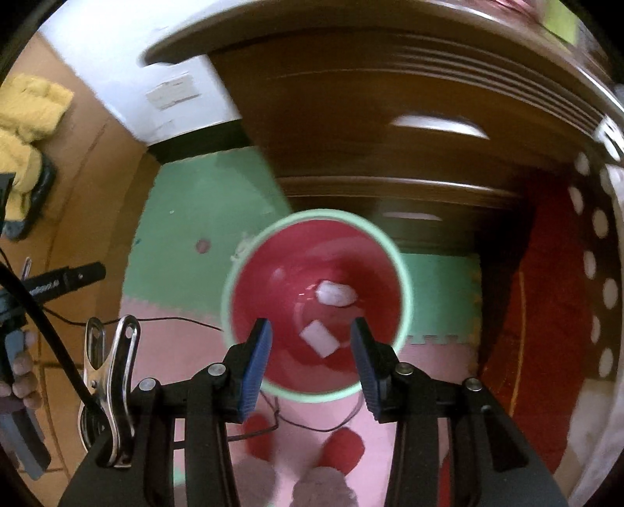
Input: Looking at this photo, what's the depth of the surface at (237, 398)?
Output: 0.066 meters.
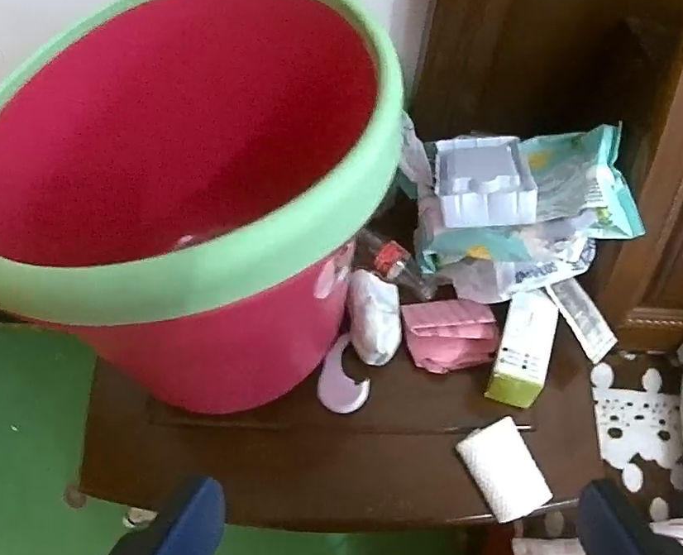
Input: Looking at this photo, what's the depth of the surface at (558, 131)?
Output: 0.570 meters.
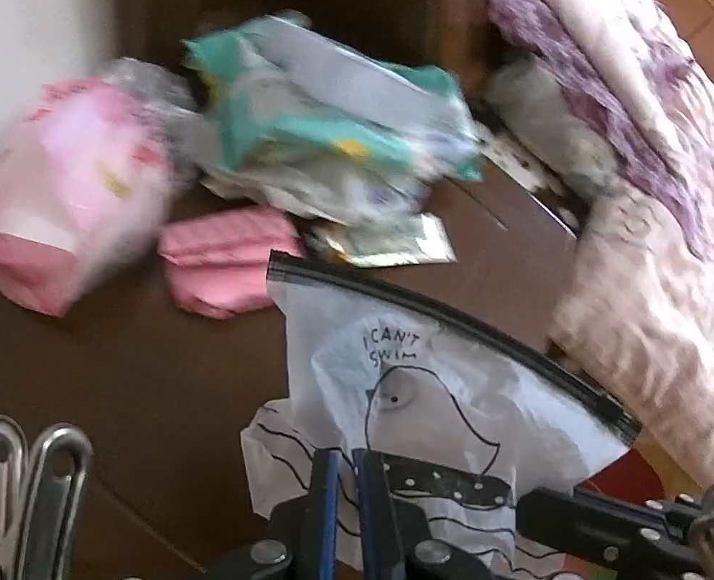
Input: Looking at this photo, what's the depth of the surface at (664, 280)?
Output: 0.439 meters.
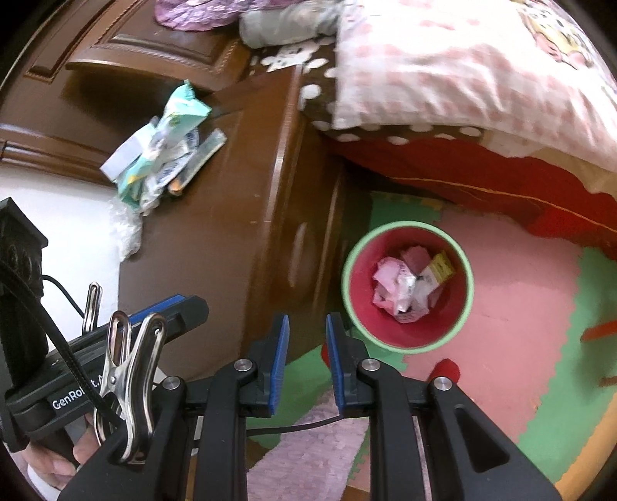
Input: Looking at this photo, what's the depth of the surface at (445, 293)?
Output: 0.534 meters.
